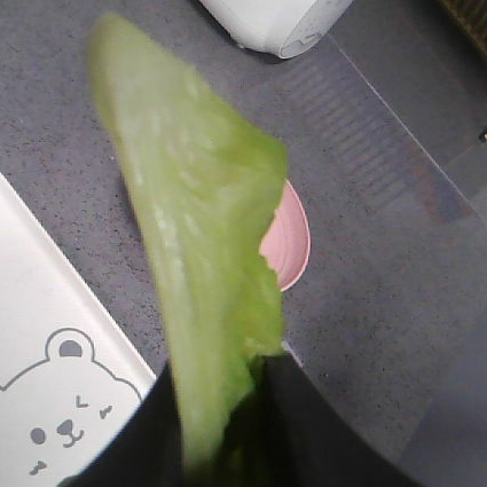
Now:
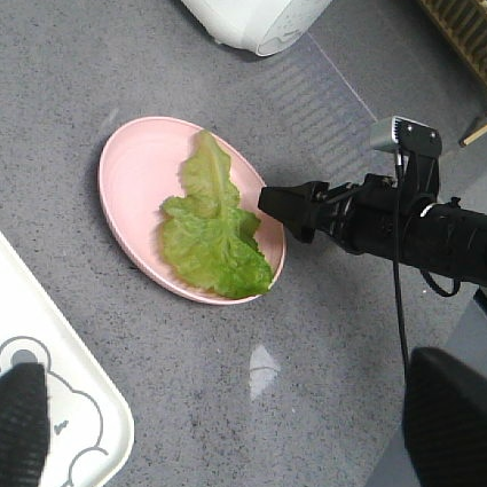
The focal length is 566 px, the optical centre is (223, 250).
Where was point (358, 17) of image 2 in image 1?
[376, 16]
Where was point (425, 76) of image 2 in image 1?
[445, 72]
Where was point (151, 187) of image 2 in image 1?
hidden
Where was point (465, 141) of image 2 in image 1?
[486, 136]
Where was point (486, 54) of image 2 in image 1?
out of view
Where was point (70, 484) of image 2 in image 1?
hidden
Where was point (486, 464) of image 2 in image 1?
on the gripper
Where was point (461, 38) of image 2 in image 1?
[480, 34]
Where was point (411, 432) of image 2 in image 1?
on the gripper
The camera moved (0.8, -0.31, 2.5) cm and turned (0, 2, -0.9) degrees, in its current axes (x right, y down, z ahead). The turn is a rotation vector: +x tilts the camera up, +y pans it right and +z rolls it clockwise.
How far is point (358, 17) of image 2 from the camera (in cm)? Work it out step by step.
Same point in image 1: (376, 16)
Lens distortion: small
Corrected for the turn = (376, 16) rotated by (0, -2, 0.9) degrees = (359, 20)
Parallax in y = 20 - 17 = 3 px, too small to triangulate
Depth by eye ≈ 104.6 cm
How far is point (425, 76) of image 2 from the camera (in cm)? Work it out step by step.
Same point in image 1: (445, 72)
Lens distortion: small
Corrected for the turn = (445, 72) rotated by (0, -2, 0.9) degrees = (425, 78)
Parallax in y = 78 - 76 = 2 px, too small to triangulate
Depth by eye ≈ 109.7 cm
